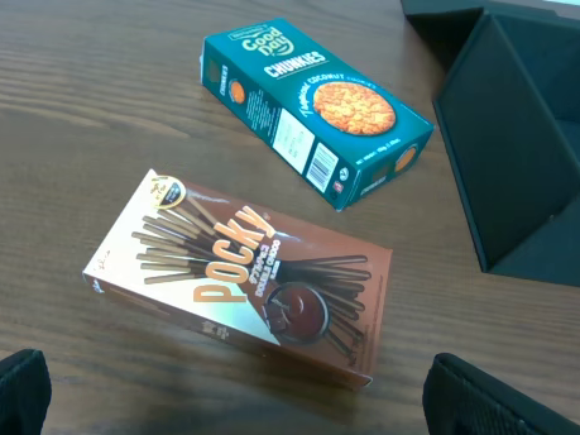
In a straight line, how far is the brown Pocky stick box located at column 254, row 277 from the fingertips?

4.5 inches.

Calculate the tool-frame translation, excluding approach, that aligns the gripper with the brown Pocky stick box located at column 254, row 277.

Right: 0.4 inches and down: 1.6 inches.

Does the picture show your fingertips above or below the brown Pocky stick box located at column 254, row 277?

Below.

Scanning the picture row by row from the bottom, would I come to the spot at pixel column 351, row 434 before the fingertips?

Yes.

